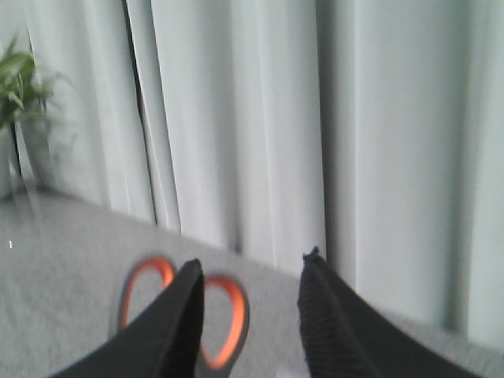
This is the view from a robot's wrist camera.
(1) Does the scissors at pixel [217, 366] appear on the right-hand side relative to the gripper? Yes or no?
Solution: no
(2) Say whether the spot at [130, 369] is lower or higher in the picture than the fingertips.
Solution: lower
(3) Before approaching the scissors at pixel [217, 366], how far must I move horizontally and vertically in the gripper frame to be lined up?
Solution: left: 1.8cm; down: 8.3cm
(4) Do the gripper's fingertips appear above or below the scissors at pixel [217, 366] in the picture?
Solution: above
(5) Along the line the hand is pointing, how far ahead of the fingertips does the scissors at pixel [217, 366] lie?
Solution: 4.9cm
